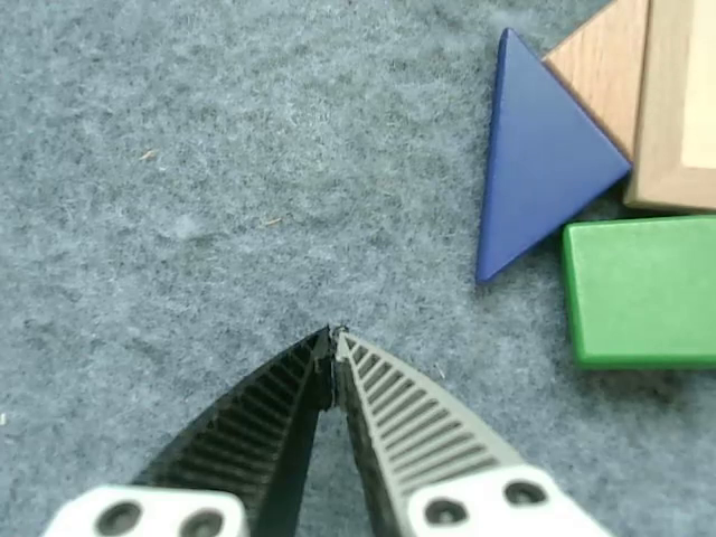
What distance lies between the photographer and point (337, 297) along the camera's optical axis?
0.441 ft

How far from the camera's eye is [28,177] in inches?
5.74

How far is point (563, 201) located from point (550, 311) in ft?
0.092

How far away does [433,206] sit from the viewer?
0.440ft

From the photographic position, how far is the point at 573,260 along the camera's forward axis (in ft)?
0.394

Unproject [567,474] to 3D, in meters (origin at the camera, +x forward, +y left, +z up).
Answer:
(0.125, -0.052, -0.051)

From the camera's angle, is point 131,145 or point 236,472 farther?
point 131,145

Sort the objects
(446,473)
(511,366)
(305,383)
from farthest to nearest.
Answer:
1. (511,366)
2. (305,383)
3. (446,473)

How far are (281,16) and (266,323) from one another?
86mm

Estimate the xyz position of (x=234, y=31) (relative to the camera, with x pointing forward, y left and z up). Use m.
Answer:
(0.142, 0.035, 0.066)

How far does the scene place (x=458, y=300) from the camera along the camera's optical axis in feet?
0.432

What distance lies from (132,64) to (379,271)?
0.092 m

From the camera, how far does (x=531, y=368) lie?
128mm

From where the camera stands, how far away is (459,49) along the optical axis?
0.448ft

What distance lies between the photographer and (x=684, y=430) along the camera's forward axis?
124mm

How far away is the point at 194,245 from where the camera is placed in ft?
0.455

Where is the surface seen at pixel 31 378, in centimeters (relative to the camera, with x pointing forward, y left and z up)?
(14.1, 9.0, -3.1)

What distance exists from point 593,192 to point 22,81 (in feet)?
0.530

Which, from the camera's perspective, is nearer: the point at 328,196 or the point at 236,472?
the point at 236,472

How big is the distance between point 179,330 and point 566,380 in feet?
0.335

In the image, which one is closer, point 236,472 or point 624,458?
point 236,472

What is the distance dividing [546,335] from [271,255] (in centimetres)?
7.5

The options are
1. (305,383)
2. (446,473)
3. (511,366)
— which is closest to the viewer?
(446,473)
